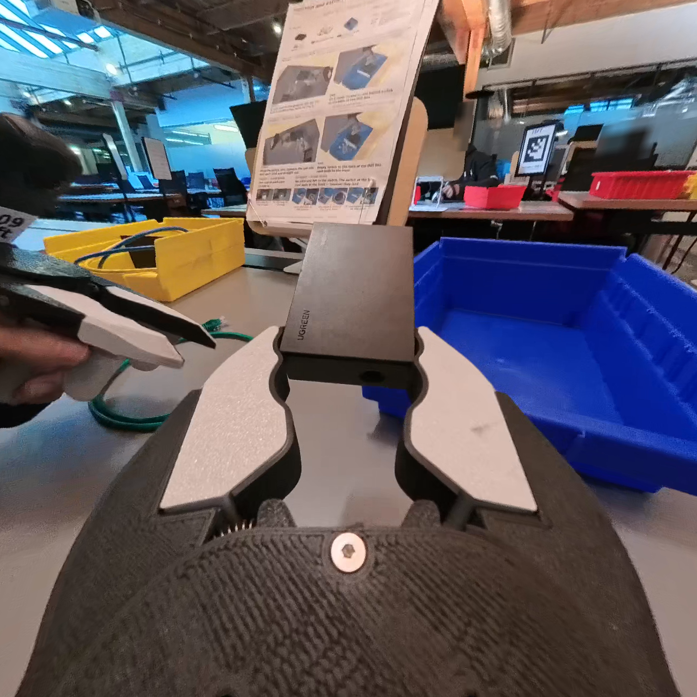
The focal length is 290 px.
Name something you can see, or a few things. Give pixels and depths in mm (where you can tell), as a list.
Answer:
- black switch (350,286): 129 mm
- stand (339,113): 518 mm
- cord (124,418)
- yellow bin (162,256): 461 mm

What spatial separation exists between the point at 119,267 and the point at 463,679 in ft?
2.483

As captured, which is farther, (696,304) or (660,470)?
(696,304)

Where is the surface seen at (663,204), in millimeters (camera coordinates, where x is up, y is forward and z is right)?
(590, 1198, 1289)

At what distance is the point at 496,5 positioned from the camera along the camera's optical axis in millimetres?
3566

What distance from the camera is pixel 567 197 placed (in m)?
1.561

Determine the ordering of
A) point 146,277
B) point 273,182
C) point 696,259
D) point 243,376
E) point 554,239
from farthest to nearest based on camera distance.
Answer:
point 696,259 > point 554,239 > point 273,182 > point 146,277 > point 243,376

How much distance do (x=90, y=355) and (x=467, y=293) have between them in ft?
1.395

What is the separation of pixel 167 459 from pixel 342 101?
646 mm

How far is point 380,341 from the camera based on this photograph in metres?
0.113

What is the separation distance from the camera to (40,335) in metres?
0.171

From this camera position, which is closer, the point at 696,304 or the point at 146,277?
the point at 696,304

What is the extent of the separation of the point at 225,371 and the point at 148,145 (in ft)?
11.586

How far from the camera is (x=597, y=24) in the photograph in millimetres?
4823

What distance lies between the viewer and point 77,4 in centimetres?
344.7

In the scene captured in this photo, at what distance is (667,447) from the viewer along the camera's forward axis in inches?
6.09

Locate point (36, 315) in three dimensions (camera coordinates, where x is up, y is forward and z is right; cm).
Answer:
(1.9, 16.6, -17.7)

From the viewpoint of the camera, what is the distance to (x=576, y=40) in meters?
4.985
